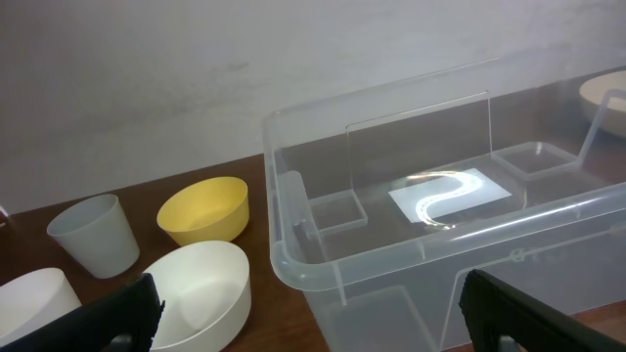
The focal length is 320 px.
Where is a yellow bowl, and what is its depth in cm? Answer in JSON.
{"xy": [202, 214], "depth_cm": 44.4}
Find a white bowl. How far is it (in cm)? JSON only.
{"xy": [201, 274], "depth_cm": 33.9}
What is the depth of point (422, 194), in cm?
40.3
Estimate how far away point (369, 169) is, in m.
0.430
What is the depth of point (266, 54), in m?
0.554
